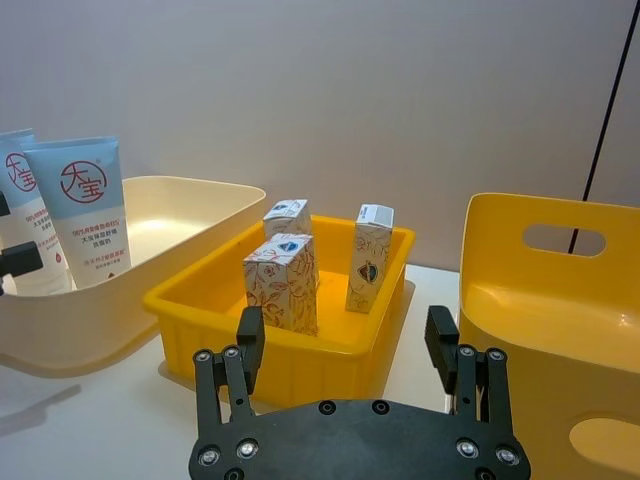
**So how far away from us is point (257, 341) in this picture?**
6 inches

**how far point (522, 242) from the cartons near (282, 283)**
12 inches

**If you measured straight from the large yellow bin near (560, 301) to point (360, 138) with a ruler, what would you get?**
12 inches

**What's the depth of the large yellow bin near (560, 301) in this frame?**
17 inches

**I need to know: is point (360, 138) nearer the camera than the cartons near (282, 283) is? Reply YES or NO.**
NO

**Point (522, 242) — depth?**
17 inches

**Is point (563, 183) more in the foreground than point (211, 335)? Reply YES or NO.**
NO

